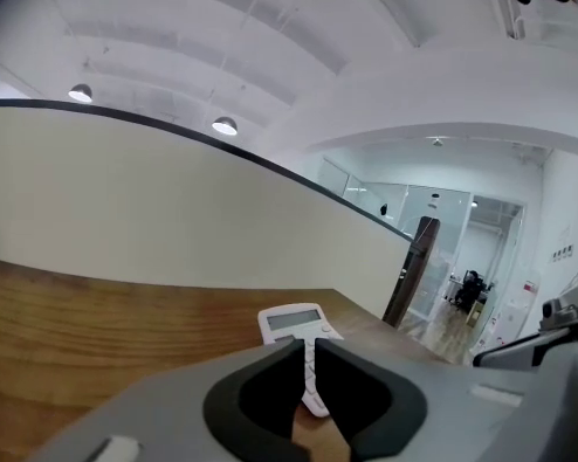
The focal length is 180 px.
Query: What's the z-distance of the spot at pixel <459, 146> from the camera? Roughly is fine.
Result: 6ft.
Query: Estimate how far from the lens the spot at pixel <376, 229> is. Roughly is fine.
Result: 2ft.
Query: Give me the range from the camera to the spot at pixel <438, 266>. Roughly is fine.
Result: 7ft.
